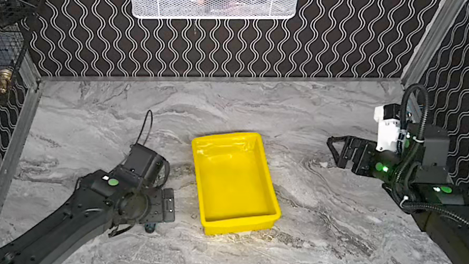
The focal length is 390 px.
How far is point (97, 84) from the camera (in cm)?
121.2
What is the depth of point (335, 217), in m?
0.945
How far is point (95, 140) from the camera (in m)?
1.093
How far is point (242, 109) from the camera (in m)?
1.157
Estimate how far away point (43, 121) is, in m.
1.139
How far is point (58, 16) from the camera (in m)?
1.103
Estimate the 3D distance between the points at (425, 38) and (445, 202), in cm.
72.5
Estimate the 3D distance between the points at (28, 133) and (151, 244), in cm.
49.1
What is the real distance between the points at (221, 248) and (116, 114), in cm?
49.3
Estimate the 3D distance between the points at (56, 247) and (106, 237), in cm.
43.7
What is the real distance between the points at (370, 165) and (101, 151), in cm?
67.3
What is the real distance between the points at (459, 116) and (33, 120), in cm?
115.9
